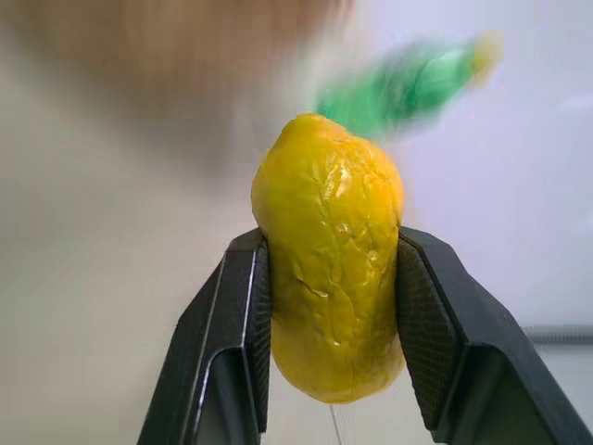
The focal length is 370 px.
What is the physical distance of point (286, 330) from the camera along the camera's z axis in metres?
0.09

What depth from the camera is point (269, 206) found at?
0.08m

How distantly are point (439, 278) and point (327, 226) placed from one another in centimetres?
2.3

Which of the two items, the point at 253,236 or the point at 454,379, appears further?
the point at 253,236

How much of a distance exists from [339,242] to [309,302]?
1.4 cm

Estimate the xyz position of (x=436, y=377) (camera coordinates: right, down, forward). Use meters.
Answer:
(0.025, 0.028, 0.064)

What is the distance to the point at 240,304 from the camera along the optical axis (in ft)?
0.21

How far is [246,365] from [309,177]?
39mm

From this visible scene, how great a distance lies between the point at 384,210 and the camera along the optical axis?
8.0 centimetres

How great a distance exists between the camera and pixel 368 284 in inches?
3.04

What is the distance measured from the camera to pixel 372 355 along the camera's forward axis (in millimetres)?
80

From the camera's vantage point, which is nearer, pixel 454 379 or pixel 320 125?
pixel 454 379

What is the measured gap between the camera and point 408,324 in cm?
7.6

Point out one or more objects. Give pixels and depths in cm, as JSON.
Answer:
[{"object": "yellow lemon", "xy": [328, 300], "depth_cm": 7.7}]

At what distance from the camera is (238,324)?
0.06 m

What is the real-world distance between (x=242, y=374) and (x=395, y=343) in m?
0.04

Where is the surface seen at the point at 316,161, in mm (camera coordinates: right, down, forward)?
(5, -13, 79)
